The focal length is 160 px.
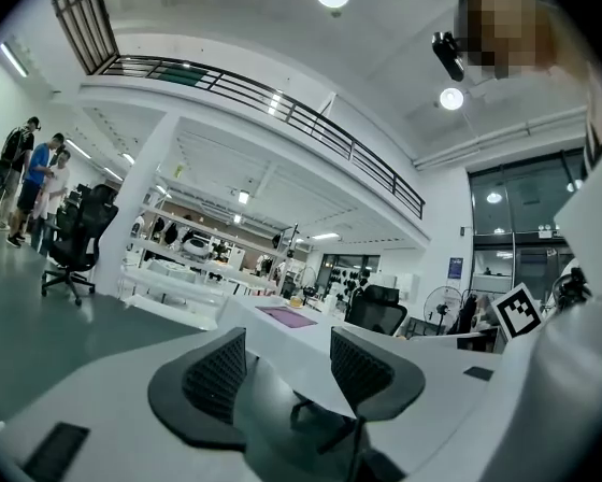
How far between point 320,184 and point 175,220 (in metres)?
2.10

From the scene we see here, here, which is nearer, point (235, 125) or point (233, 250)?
point (235, 125)

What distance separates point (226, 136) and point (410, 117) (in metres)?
4.80

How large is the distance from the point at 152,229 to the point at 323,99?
13.921ft

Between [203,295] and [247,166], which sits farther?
[247,166]

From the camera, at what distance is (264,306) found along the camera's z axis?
0.99 metres

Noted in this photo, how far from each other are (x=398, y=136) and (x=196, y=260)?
17.249 ft

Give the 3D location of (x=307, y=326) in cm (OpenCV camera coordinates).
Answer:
(4.3, 46.9, 82.4)

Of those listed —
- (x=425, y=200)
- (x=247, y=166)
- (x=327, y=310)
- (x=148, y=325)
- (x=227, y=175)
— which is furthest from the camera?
(x=327, y=310)

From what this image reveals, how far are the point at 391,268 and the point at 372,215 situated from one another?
226.0cm

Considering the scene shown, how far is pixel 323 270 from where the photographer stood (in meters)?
6.68

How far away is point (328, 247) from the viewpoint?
6410mm

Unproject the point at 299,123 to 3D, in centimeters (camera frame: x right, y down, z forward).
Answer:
(-0.2, -206.1, 248.4)

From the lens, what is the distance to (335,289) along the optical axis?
236.28 inches

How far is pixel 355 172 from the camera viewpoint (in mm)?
2464

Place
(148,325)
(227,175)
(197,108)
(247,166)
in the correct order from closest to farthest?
(148,325) < (197,108) < (247,166) < (227,175)

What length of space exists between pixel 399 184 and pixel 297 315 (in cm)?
398.0

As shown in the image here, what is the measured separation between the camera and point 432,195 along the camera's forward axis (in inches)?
151.02

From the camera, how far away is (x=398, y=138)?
3.65 m

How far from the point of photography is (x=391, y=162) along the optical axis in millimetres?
3670

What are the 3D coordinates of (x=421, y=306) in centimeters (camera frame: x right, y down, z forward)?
(286.4, 150.0, 319.1)

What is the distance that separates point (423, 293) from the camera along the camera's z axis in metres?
3.31

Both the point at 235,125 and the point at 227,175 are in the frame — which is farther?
the point at 227,175
